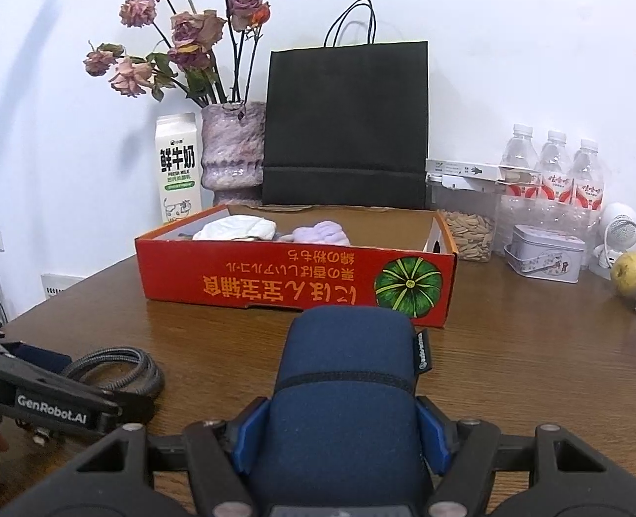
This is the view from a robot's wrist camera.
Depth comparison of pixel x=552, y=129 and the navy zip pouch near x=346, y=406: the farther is pixel x=552, y=129.
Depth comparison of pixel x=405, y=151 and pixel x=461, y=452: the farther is pixel x=405, y=151.
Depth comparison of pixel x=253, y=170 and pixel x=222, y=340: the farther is pixel x=253, y=170.
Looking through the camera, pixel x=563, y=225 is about 50.1 cm away.
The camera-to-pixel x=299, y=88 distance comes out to 53.0 cm.
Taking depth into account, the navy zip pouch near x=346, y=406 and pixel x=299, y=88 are 52.5 cm apart.
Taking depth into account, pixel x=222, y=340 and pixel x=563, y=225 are 53.7 cm apart.
